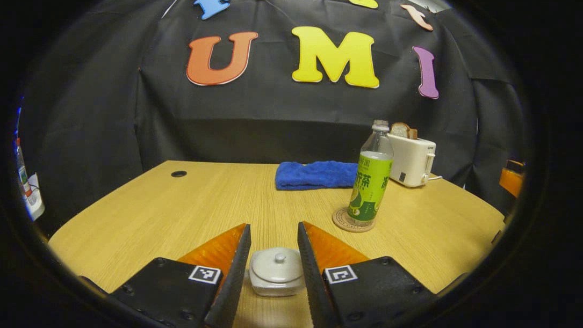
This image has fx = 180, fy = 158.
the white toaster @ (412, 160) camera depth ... 0.409 m.
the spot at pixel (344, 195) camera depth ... 0.409 m.
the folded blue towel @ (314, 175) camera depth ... 0.468 m.
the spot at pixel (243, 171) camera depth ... 0.542 m.
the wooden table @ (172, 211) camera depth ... 0.275 m.
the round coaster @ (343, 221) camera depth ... 0.294 m.
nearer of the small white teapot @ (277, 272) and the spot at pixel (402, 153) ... The small white teapot @ (277, 272).
